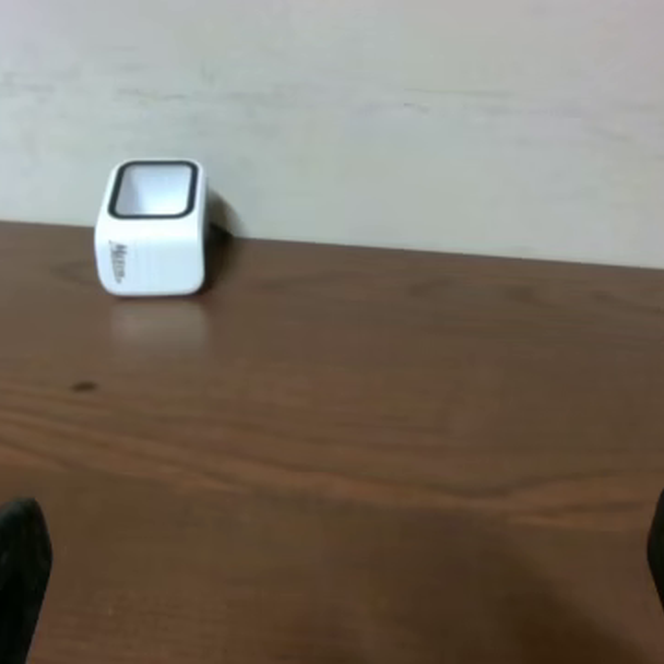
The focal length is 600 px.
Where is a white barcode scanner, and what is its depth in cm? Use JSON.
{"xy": [150, 227], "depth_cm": 47.7}
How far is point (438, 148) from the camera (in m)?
0.553
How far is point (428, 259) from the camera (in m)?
0.583
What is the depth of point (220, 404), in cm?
38.4
